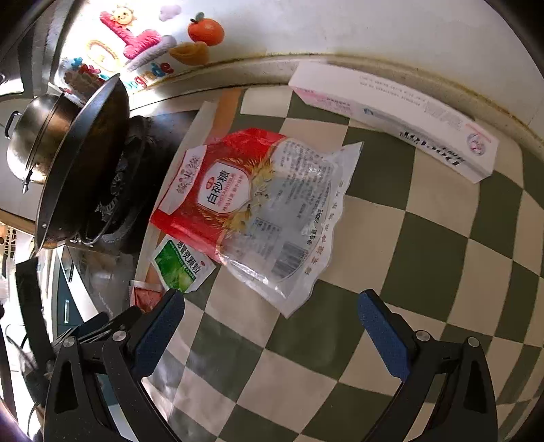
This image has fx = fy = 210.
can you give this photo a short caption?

packets and a box on a checked surface

The green-and-cream checked counter cloth at <425, 238> is how far from the camera in metres? Answer in a sentence.

Relative to the camera, the green-and-cream checked counter cloth at <425, 238> sits at a depth of 0.145 meters.

Work out how far the green-and-cream checked counter cloth at <425, 238> is from the red packet at <146, 295>. Report lengths in metres. Answer in a sentence.

In the real scene, the green-and-cream checked counter cloth at <425, 238> and the red packet at <146, 295> are separated by 0.316 meters, point to point.

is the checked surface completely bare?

no, there are packets and a long box lying on it.

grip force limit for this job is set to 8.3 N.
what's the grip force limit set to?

8.3 N

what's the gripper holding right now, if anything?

nothing, the space between its black fingers is empty.

Which object has the greater depth, point <267, 218> or the red packet at <146, 295>? Answer in a sentence.

Between the red packet at <146, 295> and point <267, 218>, the one that lies farther from the camera is the red packet at <146, 295>.

